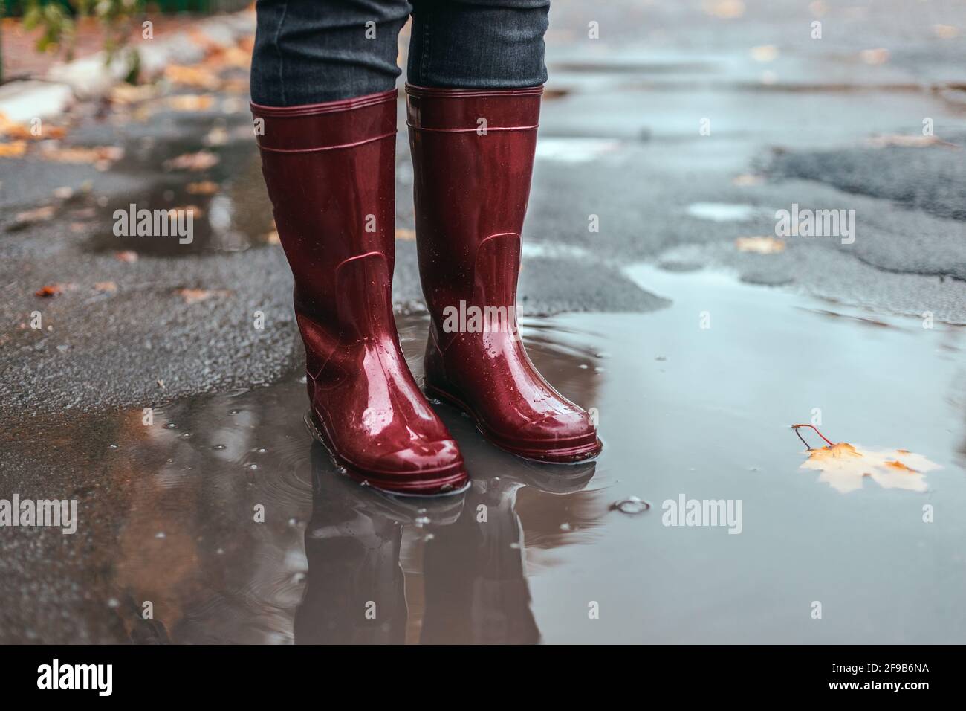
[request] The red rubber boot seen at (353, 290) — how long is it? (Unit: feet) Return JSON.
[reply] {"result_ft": 1.1}
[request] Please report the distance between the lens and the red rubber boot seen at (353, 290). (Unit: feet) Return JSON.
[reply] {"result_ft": 4.3}
